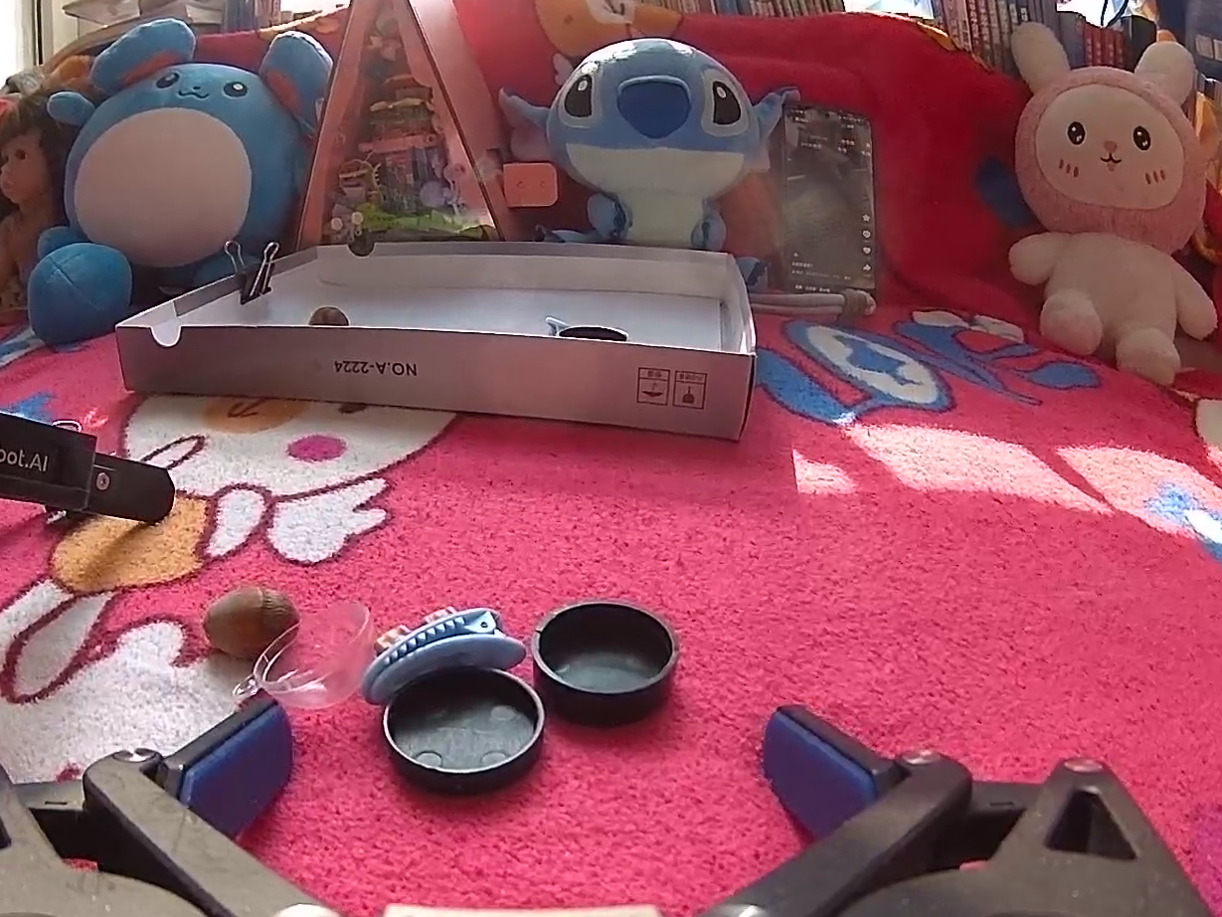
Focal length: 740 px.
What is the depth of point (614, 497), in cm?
24.4
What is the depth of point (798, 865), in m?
0.06
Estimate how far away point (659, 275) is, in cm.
46.3
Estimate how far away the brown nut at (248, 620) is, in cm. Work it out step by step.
Actual span ≈ 1.7 cm
Opposite edges: (225, 594), (271, 646)
Span in pixels = √((271 − 225)² + (646 − 594)²) = 69 px
Distance from the camera = focal length × actual span / span in pixels = 740 × 1.7 / 69 = 18.2 cm
